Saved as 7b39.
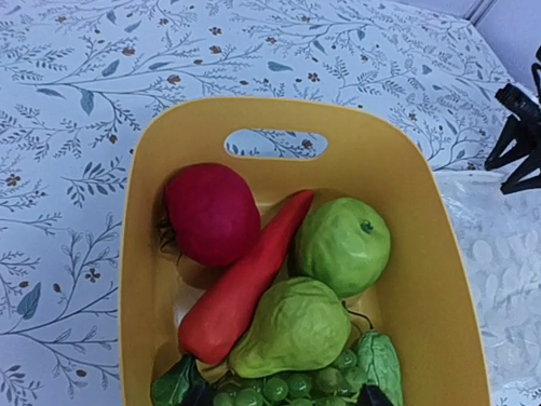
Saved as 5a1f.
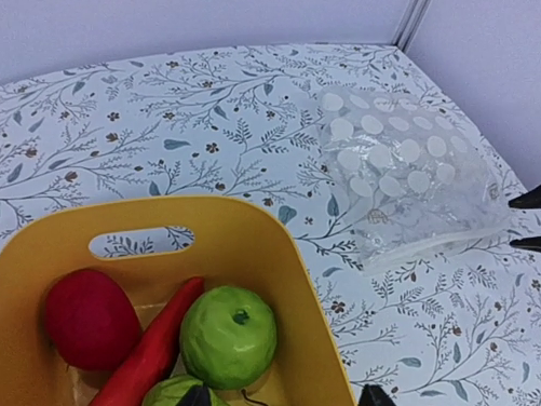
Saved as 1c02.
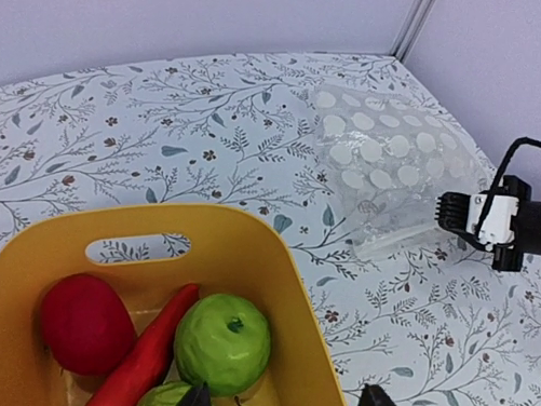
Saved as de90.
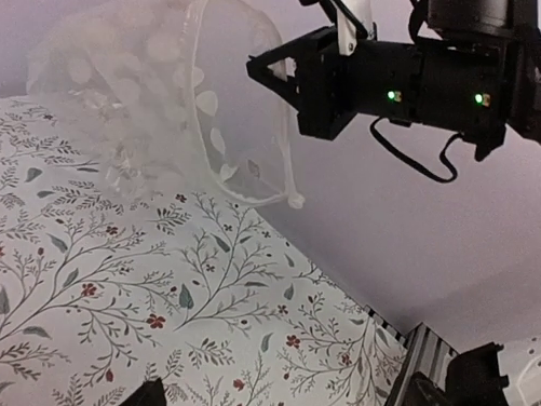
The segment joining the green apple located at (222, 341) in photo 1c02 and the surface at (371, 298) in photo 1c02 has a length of 19.2 centimetres.
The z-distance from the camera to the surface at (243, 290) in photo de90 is 43.6 centimetres.
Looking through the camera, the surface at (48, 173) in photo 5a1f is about 37.2 centimetres away.
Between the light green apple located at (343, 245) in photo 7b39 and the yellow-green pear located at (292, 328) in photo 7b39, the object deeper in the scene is the light green apple.
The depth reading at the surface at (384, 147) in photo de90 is 50.5 centimetres.
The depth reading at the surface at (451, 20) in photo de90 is 18.4 centimetres.
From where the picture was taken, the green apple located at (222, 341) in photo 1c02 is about 23.8 centimetres away.
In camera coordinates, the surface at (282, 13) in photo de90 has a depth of 53.4 centimetres.
